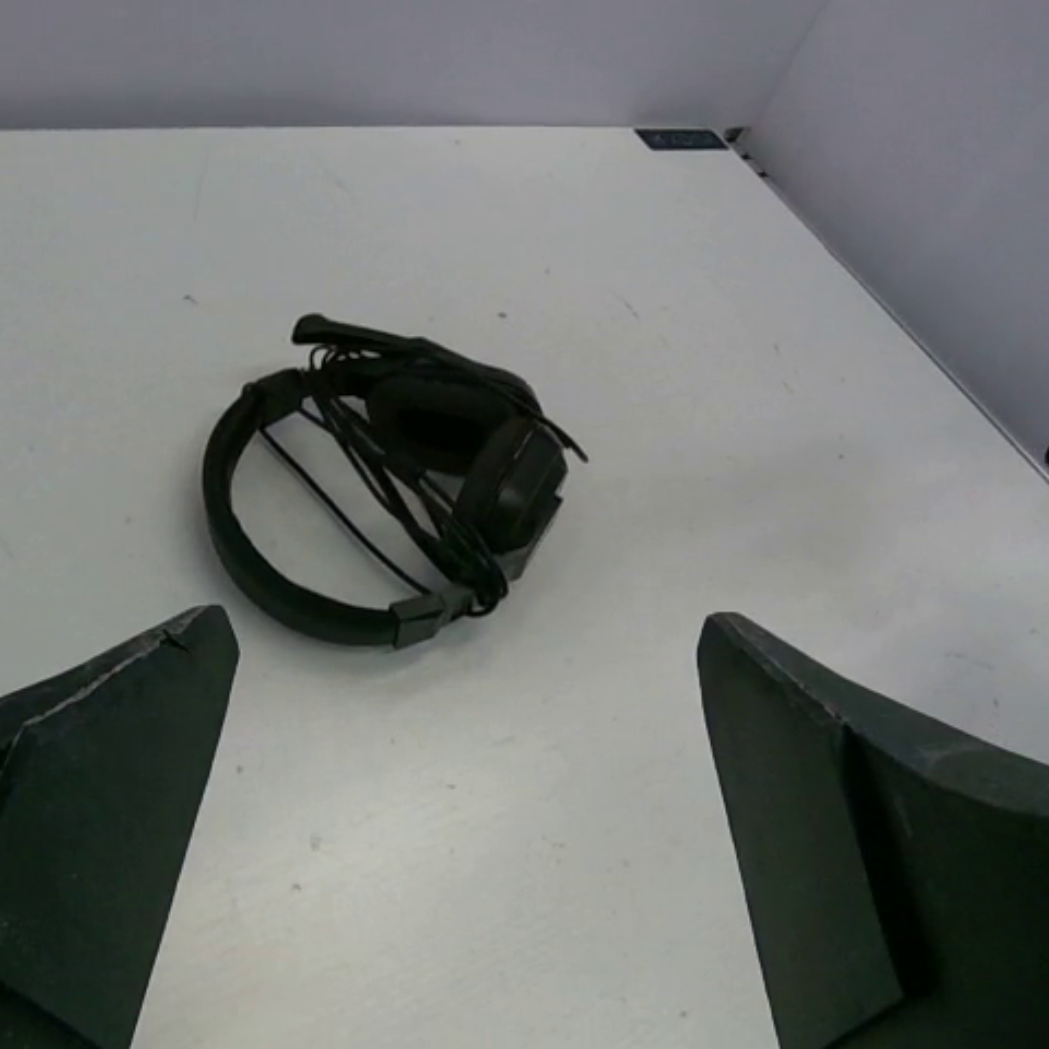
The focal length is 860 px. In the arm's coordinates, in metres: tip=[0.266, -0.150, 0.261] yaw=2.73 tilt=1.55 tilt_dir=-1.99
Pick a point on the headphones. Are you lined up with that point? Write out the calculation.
Headphones: pixel (381, 505)
Spot straight below the gripper: (279, 947)
Offset right in the picture ~ 0.019 m
Offset up in the picture ~ 0.223 m
Picture right, in the arm's axes = (cos(yaw), sin(yaw)) = (cos(2.73), sin(2.73)) = (-0.916, 0.400)
Picture up, in the arm's axes = (-sin(yaw), cos(yaw)) = (-0.400, -0.916)
Move = offset right * picture right + offset up * picture up = 0.019 * (-0.916, 0.400) + 0.223 * (-0.400, -0.916) = (-0.107, -0.197) m
New position = tip + move = (0.266, -0.150) + (-0.107, -0.197) = (0.159, -0.347) m
Distance to move = sqrt((-0.107)**2 + (-0.197)**2) = 0.224 m
Lined up (within 0.02 m)? 0.224 >= 0.02, so no
